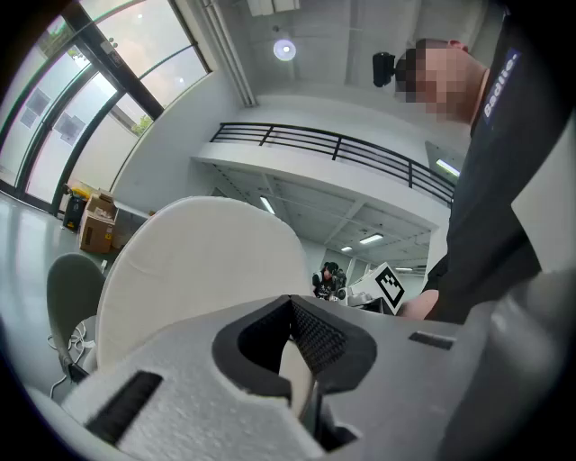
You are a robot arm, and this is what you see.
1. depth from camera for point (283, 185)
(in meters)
I'd estimate 3.015 m.
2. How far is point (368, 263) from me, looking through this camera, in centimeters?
Approximately 559.5 cm.
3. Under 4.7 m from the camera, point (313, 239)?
No.
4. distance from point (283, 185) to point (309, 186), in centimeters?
~63.8 cm
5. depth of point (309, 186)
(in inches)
Somewhere near 107.2 in.
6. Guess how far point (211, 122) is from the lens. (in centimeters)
I'd estimate 258.2 cm.
